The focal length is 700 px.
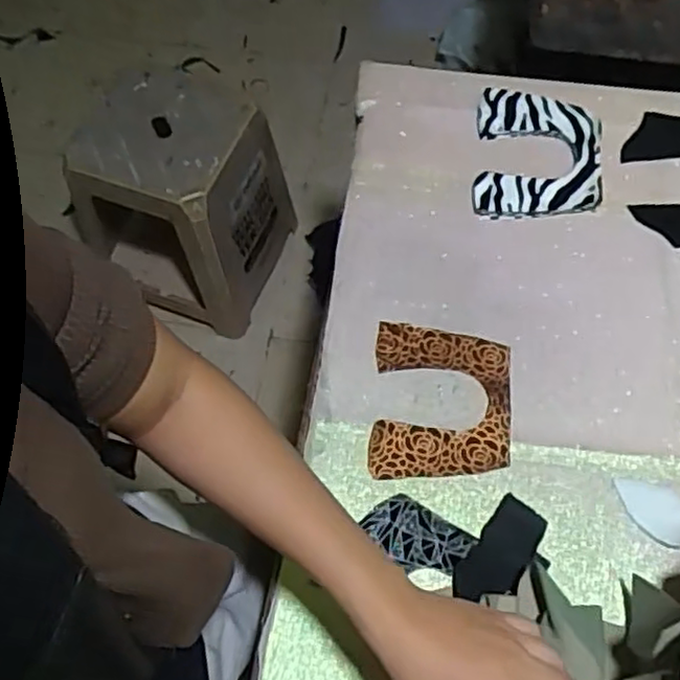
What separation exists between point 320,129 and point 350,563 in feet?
4.88

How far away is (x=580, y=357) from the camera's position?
65.4 cm

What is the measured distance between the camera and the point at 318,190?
1.62 m

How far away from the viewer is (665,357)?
2.133 ft

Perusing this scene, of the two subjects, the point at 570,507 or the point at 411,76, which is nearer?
the point at 570,507

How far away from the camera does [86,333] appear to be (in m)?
0.34

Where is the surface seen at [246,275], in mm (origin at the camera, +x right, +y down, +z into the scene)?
(-188, -129, 1409)

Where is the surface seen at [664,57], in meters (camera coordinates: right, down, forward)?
(0.389, -0.338, 0.840)

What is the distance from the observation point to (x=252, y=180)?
1290 millimetres

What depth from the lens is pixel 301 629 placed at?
1.793ft

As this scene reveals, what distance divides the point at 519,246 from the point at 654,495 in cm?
26.8

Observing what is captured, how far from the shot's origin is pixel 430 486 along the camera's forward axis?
598 millimetres

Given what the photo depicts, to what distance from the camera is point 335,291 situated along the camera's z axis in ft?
2.27

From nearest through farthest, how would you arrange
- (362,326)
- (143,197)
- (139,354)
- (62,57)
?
(139,354), (362,326), (143,197), (62,57)

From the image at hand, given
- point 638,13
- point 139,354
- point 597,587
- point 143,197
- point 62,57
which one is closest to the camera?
point 139,354

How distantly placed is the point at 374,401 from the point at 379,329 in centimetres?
7.3

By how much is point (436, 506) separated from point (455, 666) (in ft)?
0.65

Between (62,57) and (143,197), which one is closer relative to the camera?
(143,197)

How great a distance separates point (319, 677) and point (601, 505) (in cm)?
26.9

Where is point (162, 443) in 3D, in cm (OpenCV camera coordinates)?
(-10.7, 6.2, 42.2)

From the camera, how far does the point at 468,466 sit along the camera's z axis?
23.85 inches

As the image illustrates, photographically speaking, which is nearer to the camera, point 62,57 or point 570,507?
point 570,507

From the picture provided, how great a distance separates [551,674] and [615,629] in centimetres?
15.5
